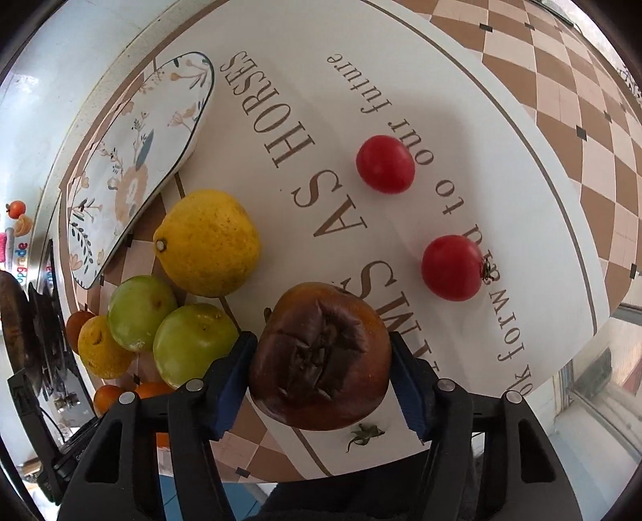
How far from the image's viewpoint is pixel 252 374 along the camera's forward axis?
84 millimetres

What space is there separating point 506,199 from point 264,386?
0.154 metres

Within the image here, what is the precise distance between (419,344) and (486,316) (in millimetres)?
43

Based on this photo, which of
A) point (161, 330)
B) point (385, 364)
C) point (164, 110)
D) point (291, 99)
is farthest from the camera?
point (164, 110)

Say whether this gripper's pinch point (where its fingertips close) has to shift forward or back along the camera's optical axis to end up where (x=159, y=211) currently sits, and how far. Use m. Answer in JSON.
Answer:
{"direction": "forward", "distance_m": 0.042}

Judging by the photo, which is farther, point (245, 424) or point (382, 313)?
point (245, 424)

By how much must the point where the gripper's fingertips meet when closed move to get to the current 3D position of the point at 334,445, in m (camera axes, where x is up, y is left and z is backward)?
(-0.082, -0.009, -0.010)

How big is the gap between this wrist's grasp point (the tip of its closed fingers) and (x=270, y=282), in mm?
46

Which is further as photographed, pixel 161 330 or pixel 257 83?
pixel 257 83

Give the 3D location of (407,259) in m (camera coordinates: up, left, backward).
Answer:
(0.007, -0.046, -0.125)

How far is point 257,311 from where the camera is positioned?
0.149 meters

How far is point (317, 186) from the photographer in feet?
0.447

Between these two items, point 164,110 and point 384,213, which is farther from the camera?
point 164,110

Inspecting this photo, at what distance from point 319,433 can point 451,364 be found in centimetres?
9.6

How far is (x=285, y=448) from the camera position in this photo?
0.489 ft

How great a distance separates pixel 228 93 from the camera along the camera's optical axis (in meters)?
0.151

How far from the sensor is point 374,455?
0.132 m

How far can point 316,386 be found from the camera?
0.251 ft

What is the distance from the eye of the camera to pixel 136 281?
13.3 cm

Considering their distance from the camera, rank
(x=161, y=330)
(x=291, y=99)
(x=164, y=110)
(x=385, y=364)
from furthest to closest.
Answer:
(x=164, y=110), (x=291, y=99), (x=161, y=330), (x=385, y=364)

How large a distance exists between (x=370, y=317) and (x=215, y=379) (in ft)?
0.204

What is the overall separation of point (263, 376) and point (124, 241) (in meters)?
0.214

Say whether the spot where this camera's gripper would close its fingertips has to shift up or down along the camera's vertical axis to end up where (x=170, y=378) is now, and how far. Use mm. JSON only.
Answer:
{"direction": "down", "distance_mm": 23}

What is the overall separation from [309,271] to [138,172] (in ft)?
0.624

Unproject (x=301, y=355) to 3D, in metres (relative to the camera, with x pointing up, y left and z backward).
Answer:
(-0.028, 0.006, -0.079)

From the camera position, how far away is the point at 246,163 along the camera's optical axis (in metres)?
0.148

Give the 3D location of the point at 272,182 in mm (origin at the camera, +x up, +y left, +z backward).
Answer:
(55, 29, -143)
